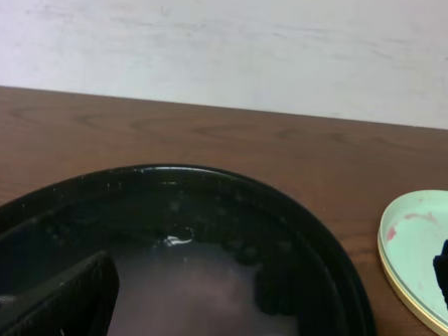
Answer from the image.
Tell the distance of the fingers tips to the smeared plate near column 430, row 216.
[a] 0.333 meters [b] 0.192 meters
a
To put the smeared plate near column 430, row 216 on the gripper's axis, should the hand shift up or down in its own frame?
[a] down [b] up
a
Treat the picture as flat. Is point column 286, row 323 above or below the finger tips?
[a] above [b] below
b
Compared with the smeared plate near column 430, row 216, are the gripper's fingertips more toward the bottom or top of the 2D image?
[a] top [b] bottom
b
